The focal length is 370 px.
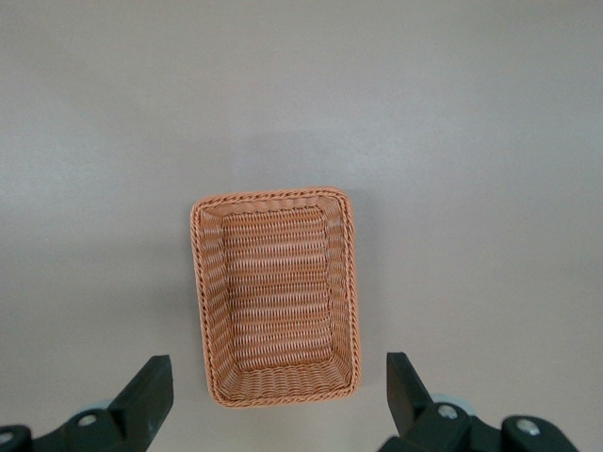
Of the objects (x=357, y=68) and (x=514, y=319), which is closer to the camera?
(x=357, y=68)

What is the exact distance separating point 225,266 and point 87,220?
244 mm

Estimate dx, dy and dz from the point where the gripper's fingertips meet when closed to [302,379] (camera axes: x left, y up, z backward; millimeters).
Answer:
(-9, -199, -452)

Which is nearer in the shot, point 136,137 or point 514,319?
point 136,137

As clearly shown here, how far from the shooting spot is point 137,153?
1.954 ft

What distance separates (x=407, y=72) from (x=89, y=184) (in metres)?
0.552

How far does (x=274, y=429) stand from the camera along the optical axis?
650mm

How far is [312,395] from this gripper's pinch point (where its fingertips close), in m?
0.472

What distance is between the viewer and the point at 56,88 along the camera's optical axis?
582 mm

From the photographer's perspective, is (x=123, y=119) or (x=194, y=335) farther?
(x=194, y=335)

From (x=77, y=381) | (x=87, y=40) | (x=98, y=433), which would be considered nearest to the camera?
(x=98, y=433)

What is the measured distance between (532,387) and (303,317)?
0.434 metres

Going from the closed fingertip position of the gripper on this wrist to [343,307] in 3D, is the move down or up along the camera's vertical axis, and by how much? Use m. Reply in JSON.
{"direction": "down", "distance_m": 0.069}

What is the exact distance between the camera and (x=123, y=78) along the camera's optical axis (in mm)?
582

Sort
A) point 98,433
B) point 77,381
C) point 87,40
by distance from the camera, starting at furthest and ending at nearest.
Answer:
point 77,381
point 87,40
point 98,433

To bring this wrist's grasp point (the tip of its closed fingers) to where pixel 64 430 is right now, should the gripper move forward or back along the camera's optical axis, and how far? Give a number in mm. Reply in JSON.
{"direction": "back", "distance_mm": 66}

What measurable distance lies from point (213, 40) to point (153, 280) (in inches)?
15.98

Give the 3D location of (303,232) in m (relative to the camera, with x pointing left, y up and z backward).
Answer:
(0.000, -0.008, -0.611)

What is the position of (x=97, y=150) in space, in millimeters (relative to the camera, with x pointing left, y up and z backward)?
(338, 127, -594)

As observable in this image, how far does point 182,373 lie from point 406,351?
39.6 cm

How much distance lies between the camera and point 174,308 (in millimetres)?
624

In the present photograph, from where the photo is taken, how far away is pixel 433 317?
0.634 metres

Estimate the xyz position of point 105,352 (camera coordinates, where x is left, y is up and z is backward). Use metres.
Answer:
(0.346, -0.218, -0.629)

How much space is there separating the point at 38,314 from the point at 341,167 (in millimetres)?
576

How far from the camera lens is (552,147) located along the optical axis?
0.605 metres

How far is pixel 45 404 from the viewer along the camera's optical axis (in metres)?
0.635

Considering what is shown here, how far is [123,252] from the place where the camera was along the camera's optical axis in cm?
61.3
